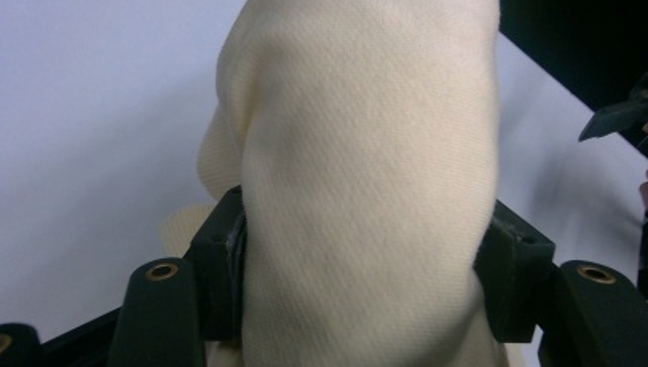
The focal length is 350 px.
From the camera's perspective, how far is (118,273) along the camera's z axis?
16.5 cm

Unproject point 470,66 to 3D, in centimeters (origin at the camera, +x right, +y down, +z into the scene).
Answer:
(3.0, -2.5, 7.2)

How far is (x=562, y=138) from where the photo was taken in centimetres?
36.6

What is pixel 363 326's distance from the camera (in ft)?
0.214

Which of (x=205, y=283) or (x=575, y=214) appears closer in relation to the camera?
(x=205, y=283)

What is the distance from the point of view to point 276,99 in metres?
0.075

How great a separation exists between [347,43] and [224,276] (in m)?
0.055

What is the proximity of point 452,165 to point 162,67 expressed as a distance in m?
0.213

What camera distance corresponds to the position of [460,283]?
0.069m

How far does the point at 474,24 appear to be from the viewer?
7.6 centimetres

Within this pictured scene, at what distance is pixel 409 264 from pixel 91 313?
0.156 m

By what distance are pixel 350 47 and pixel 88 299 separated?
0.534 ft

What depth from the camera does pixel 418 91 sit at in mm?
69

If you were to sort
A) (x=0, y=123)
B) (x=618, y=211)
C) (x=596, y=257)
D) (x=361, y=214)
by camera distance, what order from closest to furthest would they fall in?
(x=361, y=214) < (x=0, y=123) < (x=596, y=257) < (x=618, y=211)

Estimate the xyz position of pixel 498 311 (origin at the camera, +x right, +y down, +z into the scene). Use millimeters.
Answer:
(38, 28, 75)

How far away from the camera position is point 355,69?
0.229 ft

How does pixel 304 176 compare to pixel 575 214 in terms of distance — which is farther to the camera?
pixel 575 214

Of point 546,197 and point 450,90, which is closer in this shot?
point 450,90

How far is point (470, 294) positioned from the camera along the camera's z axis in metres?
0.071

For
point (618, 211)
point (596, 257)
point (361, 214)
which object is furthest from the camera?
point (618, 211)

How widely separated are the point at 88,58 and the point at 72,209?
0.097 meters

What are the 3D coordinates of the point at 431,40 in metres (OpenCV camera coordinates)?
(0.022, -0.029, 0.071)

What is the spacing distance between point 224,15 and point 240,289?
9.65 inches
